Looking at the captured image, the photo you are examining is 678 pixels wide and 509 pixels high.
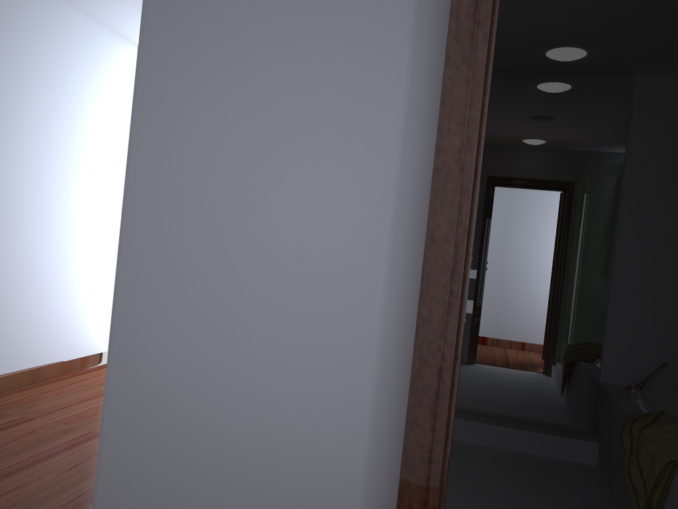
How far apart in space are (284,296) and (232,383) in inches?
9.2

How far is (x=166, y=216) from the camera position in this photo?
137cm

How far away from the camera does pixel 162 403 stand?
1.37 meters

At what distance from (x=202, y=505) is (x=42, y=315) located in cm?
300

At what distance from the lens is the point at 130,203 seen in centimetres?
140

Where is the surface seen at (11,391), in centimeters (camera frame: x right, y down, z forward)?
(-202, 84, 363)

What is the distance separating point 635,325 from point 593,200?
794 mm

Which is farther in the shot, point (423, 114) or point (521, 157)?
point (521, 157)

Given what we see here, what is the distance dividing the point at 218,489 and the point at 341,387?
379mm

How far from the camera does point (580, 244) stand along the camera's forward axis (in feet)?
11.8

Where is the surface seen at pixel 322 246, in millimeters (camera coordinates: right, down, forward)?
(-35, -18, 1277)

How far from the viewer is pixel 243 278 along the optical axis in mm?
1323

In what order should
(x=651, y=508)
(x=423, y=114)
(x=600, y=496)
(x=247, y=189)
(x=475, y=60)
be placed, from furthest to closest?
(x=600, y=496)
(x=651, y=508)
(x=247, y=189)
(x=423, y=114)
(x=475, y=60)

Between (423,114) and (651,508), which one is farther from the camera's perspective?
(651,508)

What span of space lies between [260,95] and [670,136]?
3.08 metres

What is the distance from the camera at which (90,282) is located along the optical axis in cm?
428

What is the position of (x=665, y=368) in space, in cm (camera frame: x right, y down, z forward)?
(182, 64, 327)

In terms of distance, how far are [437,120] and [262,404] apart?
0.72 meters

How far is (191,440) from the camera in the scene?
135 cm

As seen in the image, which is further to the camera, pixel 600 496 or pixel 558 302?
pixel 558 302

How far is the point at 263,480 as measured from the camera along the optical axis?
1.31 metres

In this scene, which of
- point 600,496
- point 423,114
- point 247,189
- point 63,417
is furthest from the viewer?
point 63,417

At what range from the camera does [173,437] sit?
1.36 meters
